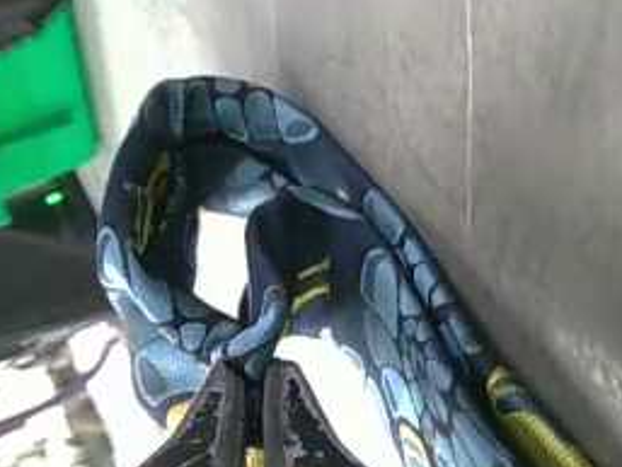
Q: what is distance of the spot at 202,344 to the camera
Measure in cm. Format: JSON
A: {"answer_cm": 14.8}
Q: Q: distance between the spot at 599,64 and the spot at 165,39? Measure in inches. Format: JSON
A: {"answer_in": 7.0}
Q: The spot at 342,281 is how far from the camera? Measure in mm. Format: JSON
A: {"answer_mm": 165}
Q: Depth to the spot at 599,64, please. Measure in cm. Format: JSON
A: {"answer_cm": 9.7}
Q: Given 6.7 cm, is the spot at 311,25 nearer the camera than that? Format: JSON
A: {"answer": false}
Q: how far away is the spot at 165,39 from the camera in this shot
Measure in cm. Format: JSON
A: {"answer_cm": 25.8}
